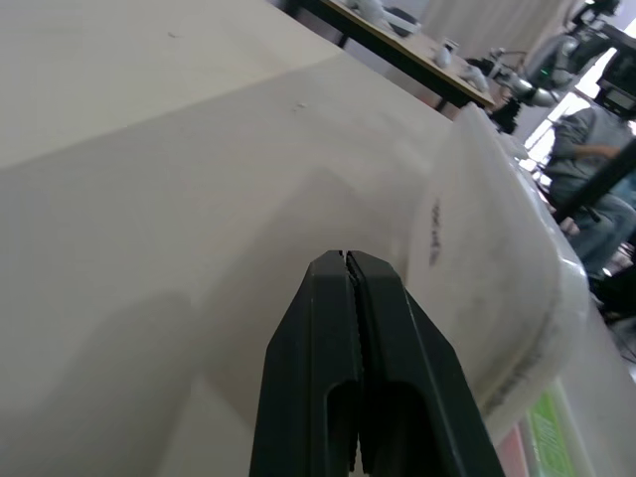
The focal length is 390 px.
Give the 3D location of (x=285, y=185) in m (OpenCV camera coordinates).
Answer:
(-0.017, -0.031, 0.213)

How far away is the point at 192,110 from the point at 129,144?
0.193 feet

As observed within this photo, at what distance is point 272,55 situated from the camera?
372mm

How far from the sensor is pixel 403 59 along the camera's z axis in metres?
1.27

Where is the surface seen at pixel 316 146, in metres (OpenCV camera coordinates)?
(0.000, -0.066, 0.270)

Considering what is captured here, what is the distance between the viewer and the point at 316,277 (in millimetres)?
78

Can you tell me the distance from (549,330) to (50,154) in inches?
6.65

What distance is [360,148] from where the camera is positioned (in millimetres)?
309

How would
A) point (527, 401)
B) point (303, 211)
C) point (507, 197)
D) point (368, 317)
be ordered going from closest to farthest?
point (368, 317), point (527, 401), point (507, 197), point (303, 211)

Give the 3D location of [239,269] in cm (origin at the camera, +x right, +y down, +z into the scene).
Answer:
(-2.9, 1.1, 14.8)

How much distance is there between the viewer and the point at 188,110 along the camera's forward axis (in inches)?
8.59

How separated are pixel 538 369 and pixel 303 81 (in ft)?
1.08

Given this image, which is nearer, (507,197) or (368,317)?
(368,317)

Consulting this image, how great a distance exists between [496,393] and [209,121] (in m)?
0.20

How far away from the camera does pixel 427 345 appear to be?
67mm

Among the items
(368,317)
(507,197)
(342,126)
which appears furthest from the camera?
(342,126)

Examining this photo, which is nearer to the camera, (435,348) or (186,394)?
(435,348)

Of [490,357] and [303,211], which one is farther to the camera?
[303,211]

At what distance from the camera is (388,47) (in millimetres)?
1268

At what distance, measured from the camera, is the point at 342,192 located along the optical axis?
0.24 metres

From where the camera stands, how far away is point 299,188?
0.22m

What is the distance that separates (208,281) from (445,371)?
94 mm

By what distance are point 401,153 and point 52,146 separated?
10.61 inches
